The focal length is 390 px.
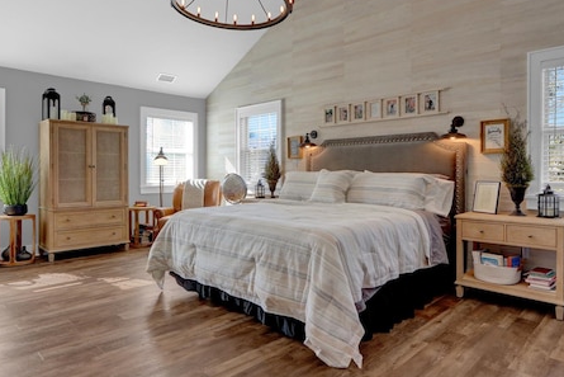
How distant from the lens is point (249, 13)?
516 cm

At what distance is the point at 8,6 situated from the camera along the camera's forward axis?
161 inches

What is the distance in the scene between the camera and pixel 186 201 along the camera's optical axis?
5580 mm

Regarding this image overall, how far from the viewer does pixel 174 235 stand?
3451 millimetres

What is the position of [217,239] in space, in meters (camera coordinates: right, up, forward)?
(-0.49, -0.38, 3.02)

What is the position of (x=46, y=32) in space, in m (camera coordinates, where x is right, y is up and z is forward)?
(-2.74, 1.82, 4.56)

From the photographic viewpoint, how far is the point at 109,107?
573 cm

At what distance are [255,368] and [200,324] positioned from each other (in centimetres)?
76

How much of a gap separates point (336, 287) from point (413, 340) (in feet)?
2.39

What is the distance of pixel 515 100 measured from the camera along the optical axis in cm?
346

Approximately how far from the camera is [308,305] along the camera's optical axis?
2330mm

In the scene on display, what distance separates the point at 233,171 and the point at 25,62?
3110 mm

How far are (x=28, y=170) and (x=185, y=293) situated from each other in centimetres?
279

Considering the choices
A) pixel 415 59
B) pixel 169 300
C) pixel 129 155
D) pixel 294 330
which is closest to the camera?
pixel 294 330

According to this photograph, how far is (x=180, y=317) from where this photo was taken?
9.75 ft

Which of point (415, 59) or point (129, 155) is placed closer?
point (415, 59)

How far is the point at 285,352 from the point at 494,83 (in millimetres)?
3001

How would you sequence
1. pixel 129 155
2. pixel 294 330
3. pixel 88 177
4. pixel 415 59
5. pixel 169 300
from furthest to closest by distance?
1. pixel 129 155
2. pixel 88 177
3. pixel 415 59
4. pixel 169 300
5. pixel 294 330

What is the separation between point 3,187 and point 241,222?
341 cm

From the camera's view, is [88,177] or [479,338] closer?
[479,338]

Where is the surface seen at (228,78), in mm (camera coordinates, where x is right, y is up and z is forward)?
(-874, 1825, 6426)

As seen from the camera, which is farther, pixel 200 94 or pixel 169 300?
pixel 200 94

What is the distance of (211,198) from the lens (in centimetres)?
560
